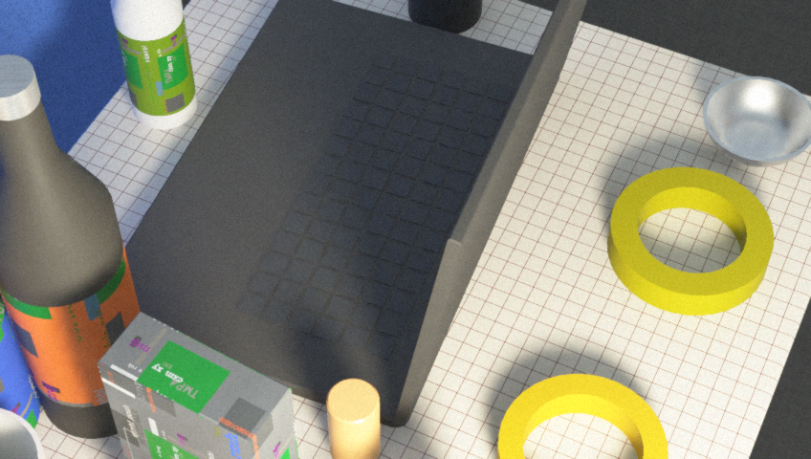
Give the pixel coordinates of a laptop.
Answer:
[343, 195]

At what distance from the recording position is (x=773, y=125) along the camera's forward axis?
1.143 metres

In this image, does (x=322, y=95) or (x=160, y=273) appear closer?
(x=160, y=273)

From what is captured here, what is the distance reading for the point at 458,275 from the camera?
0.893 metres

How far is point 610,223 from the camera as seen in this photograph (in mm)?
1061

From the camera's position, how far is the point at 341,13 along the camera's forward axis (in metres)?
1.204

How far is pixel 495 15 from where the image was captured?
4.003 feet

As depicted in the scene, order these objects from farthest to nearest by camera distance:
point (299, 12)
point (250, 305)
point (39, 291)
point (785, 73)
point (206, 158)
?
point (785, 73) > point (299, 12) > point (206, 158) > point (250, 305) > point (39, 291)

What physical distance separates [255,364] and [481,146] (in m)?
0.245

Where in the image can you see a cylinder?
[354, 420]

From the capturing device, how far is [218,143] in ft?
3.677

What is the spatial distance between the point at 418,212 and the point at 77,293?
0.298m

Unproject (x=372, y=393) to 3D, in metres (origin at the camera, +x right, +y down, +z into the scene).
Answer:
(-0.020, 0.101, 0.932)

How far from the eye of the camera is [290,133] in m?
1.127

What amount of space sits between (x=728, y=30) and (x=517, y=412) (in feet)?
4.958

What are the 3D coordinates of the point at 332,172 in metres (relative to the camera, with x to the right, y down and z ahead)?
(-0.053, -0.041, 1.103)

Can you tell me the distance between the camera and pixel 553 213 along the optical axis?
3.596 ft

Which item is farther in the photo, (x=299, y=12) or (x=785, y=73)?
(x=785, y=73)

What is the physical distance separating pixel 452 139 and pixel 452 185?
0.147ft
